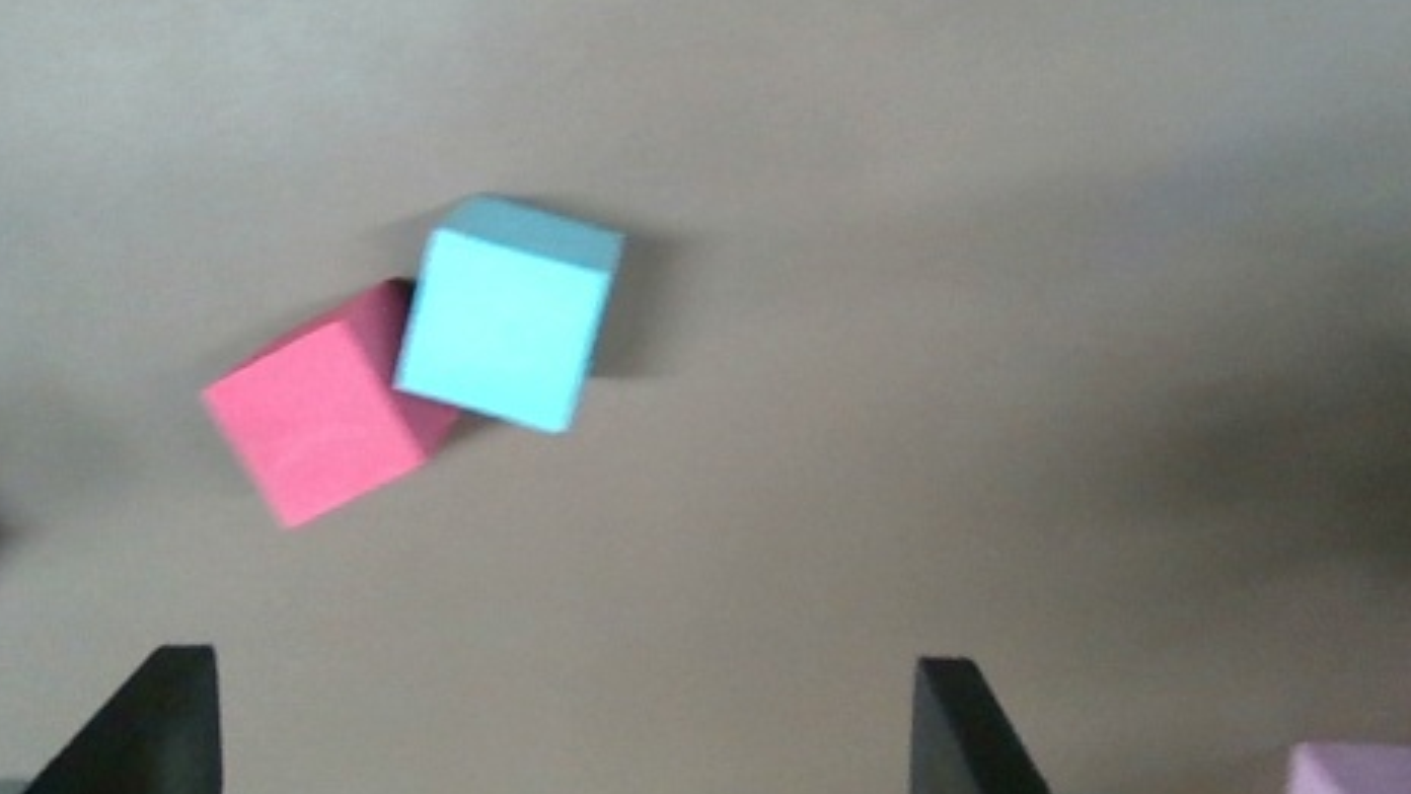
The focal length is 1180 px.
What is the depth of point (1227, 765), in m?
0.483
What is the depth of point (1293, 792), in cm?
48.2
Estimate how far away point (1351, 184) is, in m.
0.422
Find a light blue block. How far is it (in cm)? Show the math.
Position in the image: (515, 314)
Edge pixels: (414, 284), (598, 336)
Apparent size = sqrt((598 - 414)^2 + (336 - 284)^2) = 191 px
Real size ≈ 6.4 cm
Depth = focal length * real size / apparent size = 1180 * 6.4 / 191 = 39.5 cm
